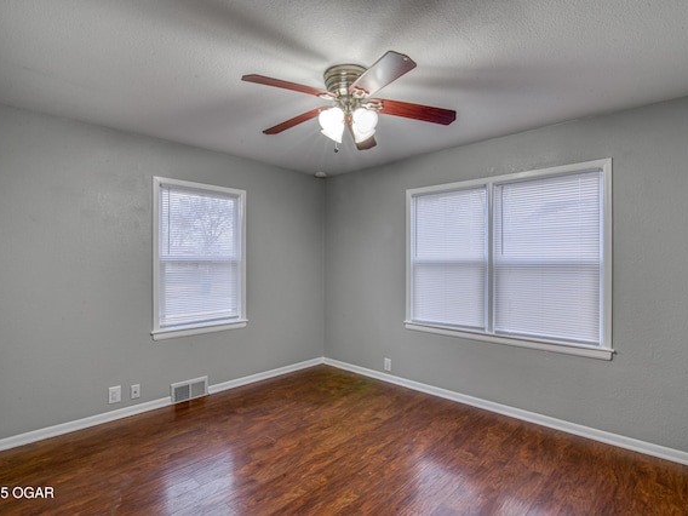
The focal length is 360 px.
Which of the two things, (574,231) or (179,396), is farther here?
(179,396)

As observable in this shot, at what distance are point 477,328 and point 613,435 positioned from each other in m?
1.27

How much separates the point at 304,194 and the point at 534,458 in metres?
3.67

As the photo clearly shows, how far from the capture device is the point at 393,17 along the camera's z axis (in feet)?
5.59

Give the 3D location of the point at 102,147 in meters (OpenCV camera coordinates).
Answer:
(-2.06, -0.95, 3.13)

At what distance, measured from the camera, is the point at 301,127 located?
310 centimetres

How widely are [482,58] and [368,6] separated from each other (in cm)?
78

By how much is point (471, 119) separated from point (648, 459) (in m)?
2.80

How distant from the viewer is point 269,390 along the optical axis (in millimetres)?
3898

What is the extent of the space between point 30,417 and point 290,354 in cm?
244

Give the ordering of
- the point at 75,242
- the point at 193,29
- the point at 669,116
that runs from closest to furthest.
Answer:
1. the point at 193,29
2. the point at 669,116
3. the point at 75,242

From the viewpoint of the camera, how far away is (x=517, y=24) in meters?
1.74

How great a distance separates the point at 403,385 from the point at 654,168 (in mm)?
2975

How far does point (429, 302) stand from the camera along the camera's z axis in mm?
3856

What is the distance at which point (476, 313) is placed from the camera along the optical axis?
3491mm

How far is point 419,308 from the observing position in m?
3.94

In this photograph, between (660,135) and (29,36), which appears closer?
(29,36)

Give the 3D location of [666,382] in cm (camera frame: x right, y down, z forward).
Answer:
(230, 88, 250)

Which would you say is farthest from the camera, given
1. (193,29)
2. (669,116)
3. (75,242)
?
(75,242)

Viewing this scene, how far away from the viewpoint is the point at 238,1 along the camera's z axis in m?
1.62

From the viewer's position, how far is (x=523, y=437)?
9.22 feet

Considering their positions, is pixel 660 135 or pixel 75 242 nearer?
pixel 660 135

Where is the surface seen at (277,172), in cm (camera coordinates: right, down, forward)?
(-80, -104, 443)
